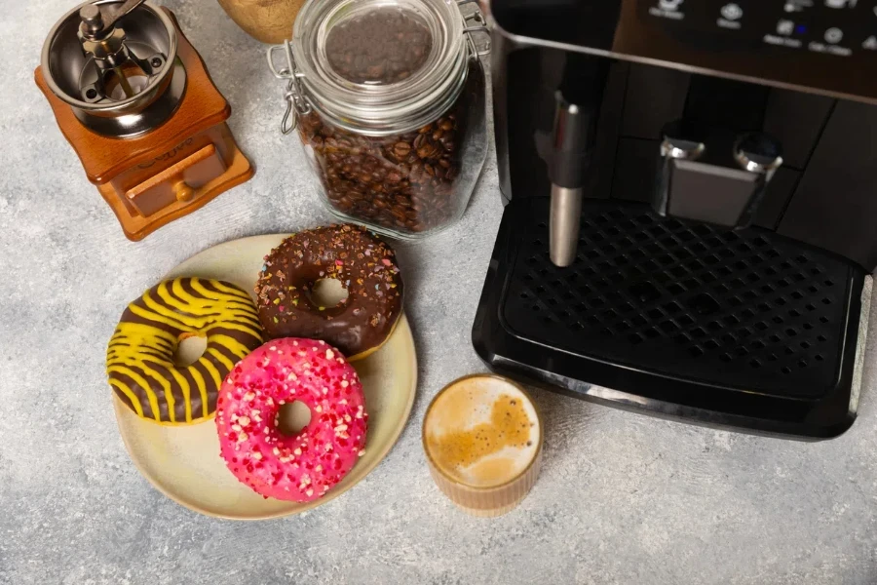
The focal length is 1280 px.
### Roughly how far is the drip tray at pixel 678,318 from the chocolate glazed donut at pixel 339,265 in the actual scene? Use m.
0.226

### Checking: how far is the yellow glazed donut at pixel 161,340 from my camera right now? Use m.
0.841

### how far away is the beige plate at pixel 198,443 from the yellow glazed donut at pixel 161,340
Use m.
0.071

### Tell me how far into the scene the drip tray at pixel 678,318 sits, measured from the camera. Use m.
0.757

